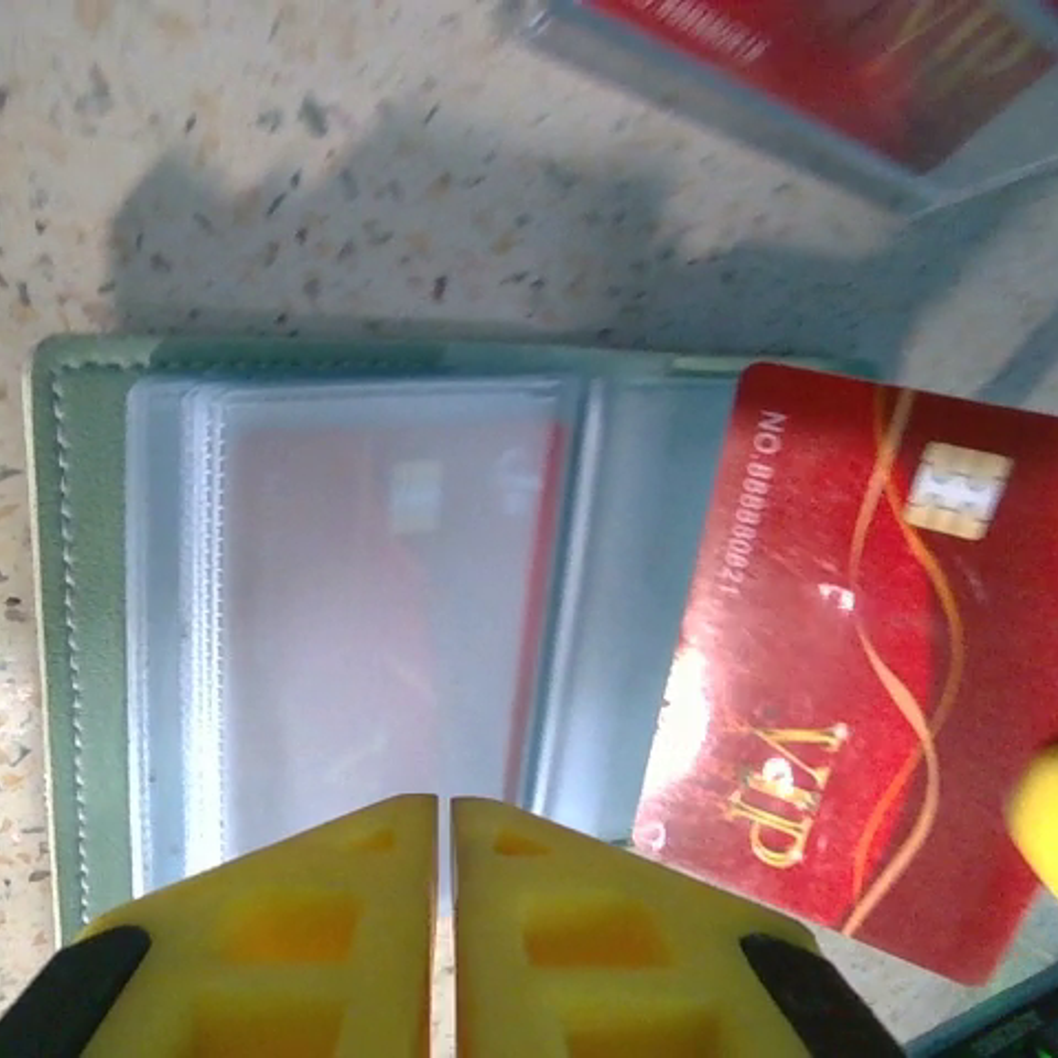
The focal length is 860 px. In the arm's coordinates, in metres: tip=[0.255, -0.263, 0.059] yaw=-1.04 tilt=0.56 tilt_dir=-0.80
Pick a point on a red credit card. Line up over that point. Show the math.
Red credit card: at (913, 605)
Where the gripper would land: (310, 691)
Gap right in the picture ≈ 0.064 m
Gap up in the picture ≈ 0.017 m
Picture right, in the arm's axes = (cos(yaw), sin(yaw)) = (cos(-1.04), sin(-1.04)) = (0.506, -0.862)
Picture up, in the arm's axes = (-sin(yaw), cos(yaw)) = (0.862, 0.506)
Move = gap right × picture right + gap up × picture up = 0.064 × (0.506, -0.862) + 0.017 × (0.862, 0.506) = (0.047, -0.047) m
Target = tip + move = (0.255, -0.263) + (0.047, -0.047) = (0.302, -0.310) m
Length of the move = √(0.047² + (-0.047)²) = 0.066 m
Lined up before the move (within 0.02 m)? 0.066 ≥ 0.02, so no
